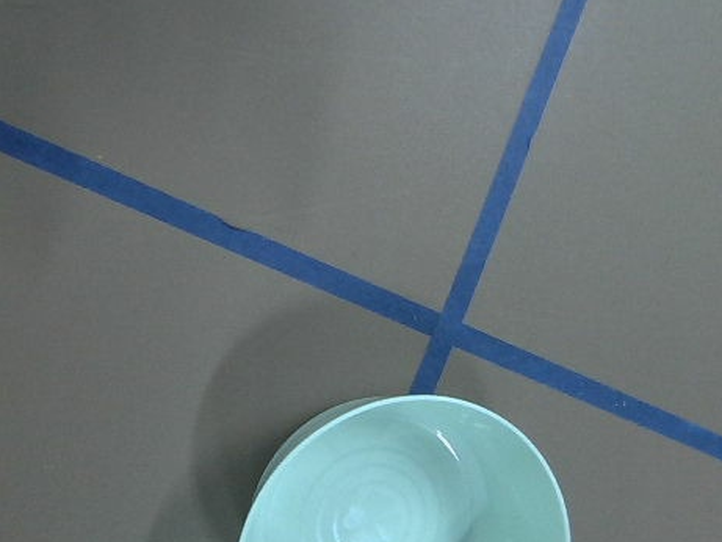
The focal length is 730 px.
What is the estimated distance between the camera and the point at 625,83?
0.303 meters

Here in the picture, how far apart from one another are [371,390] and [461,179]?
0.295ft

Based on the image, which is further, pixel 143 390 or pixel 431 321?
pixel 431 321

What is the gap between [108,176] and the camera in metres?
0.253

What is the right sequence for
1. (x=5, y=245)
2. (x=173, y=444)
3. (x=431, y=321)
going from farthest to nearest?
(x=431, y=321) → (x=173, y=444) → (x=5, y=245)

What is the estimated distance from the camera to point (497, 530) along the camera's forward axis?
28.4 centimetres

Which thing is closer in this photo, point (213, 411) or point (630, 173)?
point (213, 411)

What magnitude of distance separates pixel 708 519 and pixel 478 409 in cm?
15.1

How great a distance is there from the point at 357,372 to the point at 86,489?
10.7cm

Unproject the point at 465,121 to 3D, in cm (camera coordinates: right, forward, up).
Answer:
(4.1, 28.6, 5.9)

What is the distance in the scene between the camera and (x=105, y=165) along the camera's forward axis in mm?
252

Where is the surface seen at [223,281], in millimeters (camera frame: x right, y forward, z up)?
(-51, 266, -4)

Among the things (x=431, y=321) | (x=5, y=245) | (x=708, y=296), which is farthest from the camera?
(x=708, y=296)

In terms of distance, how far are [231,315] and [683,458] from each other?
20.4cm

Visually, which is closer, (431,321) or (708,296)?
(431,321)

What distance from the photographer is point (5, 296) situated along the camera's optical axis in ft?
0.811

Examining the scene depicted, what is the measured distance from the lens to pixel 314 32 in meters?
0.268

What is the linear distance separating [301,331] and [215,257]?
4.3cm

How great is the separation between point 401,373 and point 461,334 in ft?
0.094

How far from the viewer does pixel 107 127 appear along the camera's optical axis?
251 millimetres

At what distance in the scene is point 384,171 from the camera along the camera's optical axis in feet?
0.916

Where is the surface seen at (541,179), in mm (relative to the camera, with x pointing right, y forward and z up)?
(73, 296, 37)

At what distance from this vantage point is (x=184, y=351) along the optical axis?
0.868ft
